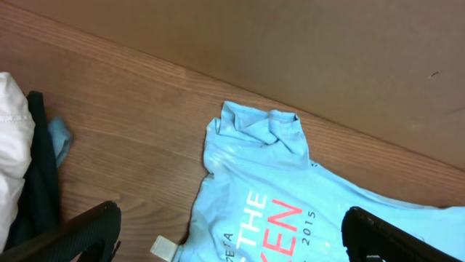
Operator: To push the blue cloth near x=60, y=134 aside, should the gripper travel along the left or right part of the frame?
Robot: left
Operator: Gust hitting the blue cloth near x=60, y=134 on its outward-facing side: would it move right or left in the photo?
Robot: right
